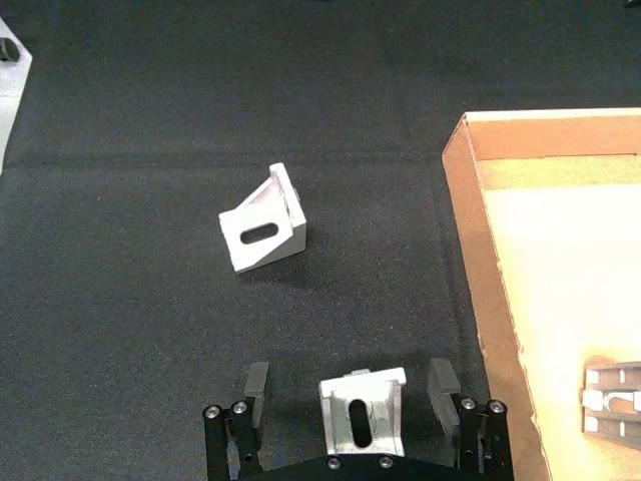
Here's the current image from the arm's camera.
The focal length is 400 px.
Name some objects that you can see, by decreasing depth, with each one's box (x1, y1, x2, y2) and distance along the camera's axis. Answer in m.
1. brown cardboard box: [444, 109, 641, 481]; 0.241 m
2. silver metal corner bracket: [219, 163, 306, 273]; 0.215 m
3. silver metal corner bracket: [319, 368, 407, 456]; 0.184 m
4. gray metal part: [428, 359, 461, 443]; 0.131 m

